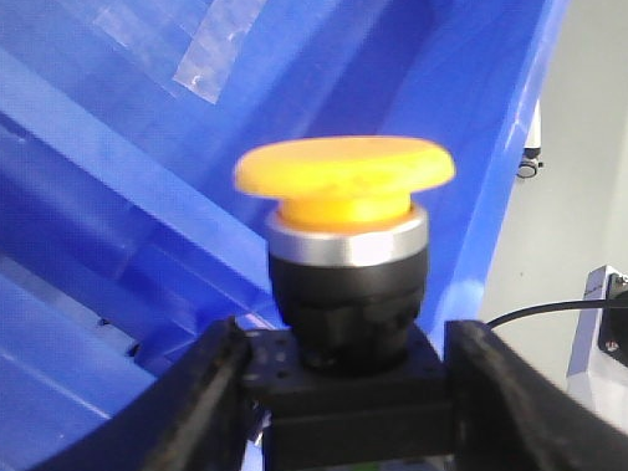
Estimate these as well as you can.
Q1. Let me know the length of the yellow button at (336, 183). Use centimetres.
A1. 3.4 centimetres

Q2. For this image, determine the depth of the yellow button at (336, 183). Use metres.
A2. 0.093 metres

